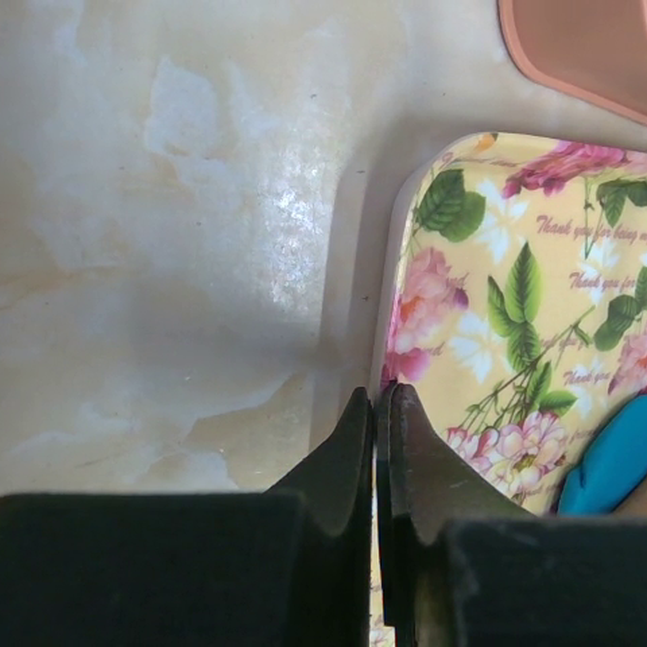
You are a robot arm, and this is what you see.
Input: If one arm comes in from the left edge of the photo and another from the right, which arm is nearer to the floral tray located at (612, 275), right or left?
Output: right
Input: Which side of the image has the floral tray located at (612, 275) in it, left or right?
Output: right
